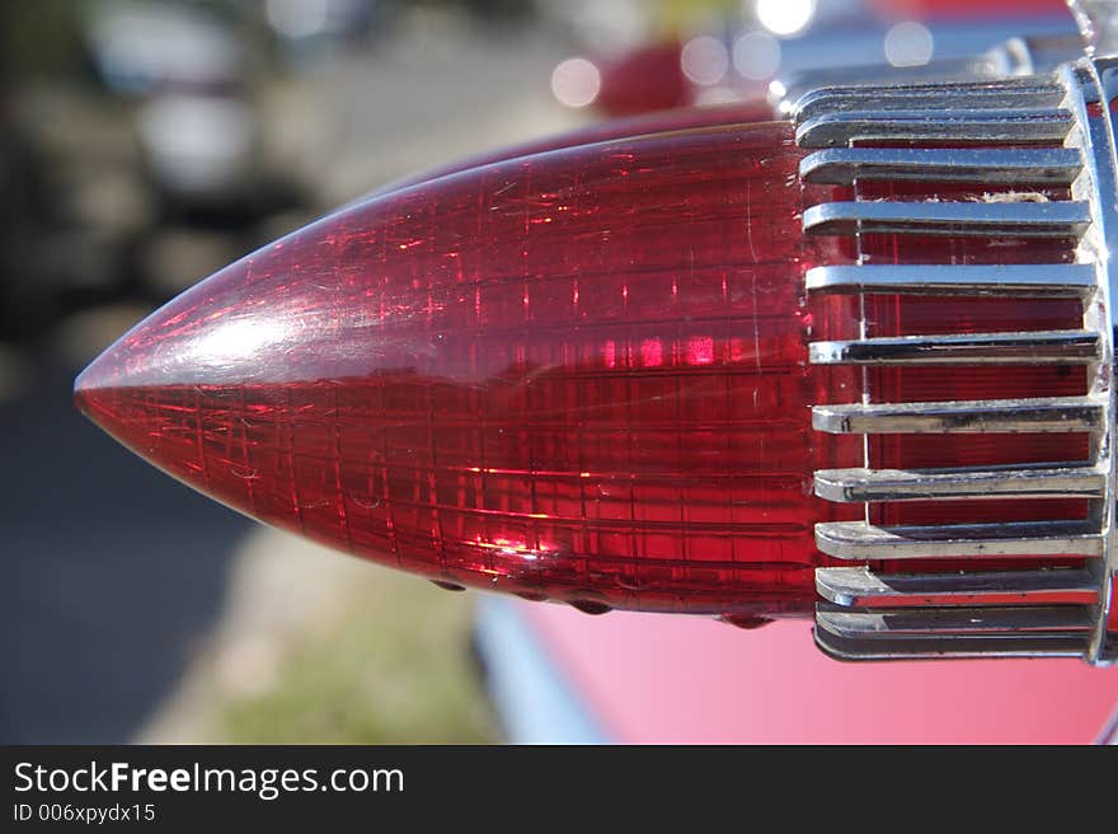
depth to the red tail light lens at (515, 379)	0.334 meters.
the chrome grille slat at (962, 417) depth from viewpoint	0.317 meters.
pixel (435, 228)–the chrome grille slat at (962, 417) distance	0.099 meters.
pixel (751, 368) depth value	0.326 meters.
